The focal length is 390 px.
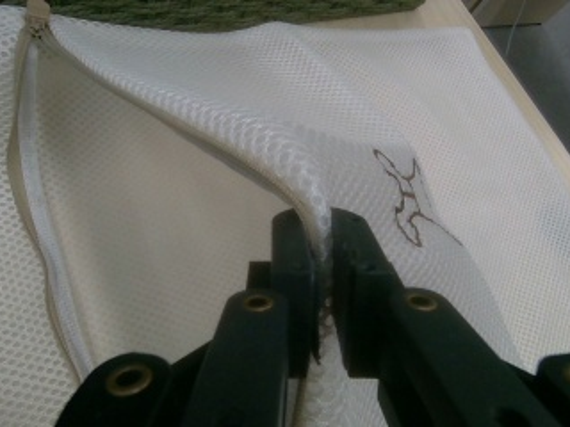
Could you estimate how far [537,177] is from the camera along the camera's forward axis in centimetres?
33.7

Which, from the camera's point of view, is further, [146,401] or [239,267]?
[239,267]

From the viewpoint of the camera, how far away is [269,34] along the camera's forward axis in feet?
1.024

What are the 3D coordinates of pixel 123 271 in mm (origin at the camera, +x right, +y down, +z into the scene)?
(-89, 32, 211)

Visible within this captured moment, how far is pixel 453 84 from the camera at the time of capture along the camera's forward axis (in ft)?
1.173

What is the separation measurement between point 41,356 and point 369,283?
7.14 inches

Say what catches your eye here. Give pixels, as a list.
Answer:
- mesh bag (196,169)

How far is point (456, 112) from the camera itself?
1.124ft

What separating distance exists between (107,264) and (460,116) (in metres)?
0.306

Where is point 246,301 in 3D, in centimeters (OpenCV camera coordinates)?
(-0.7, 1.6, 7.0)

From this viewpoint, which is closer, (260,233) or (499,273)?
(260,233)

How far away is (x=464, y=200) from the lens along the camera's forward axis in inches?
12.06

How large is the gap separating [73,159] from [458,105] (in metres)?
0.312

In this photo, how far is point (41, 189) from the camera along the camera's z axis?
8.34 inches

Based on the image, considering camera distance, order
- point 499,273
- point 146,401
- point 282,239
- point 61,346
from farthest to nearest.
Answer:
point 499,273, point 61,346, point 282,239, point 146,401

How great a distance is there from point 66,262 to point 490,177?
1.038 feet

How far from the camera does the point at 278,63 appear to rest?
0.303m

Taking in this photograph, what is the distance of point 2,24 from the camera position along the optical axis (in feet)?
0.715
